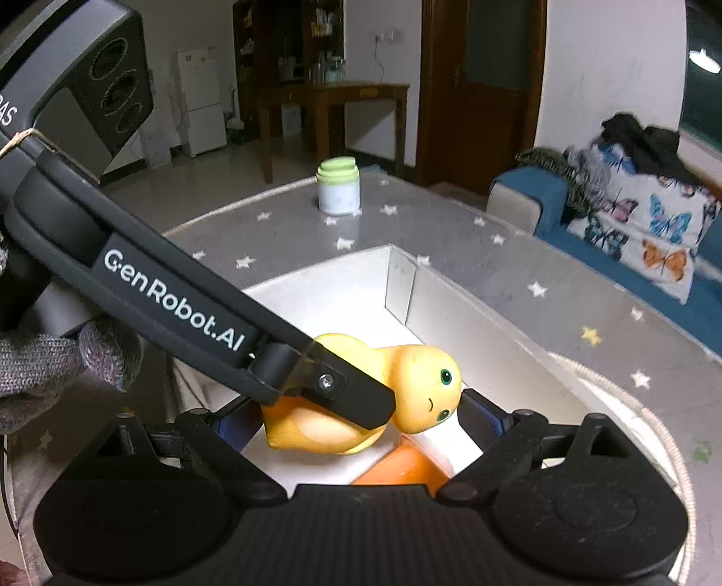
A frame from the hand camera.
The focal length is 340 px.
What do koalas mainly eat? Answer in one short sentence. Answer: Koalas mainly eat eucalyptus leaves.
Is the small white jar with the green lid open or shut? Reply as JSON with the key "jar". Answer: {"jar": "shut"}
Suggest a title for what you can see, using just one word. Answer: Grasping
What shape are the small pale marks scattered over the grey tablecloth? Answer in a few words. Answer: Five-pointed stars
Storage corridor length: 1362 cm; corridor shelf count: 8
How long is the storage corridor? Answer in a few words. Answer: 1362 cm
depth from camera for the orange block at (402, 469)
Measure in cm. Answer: 17.4
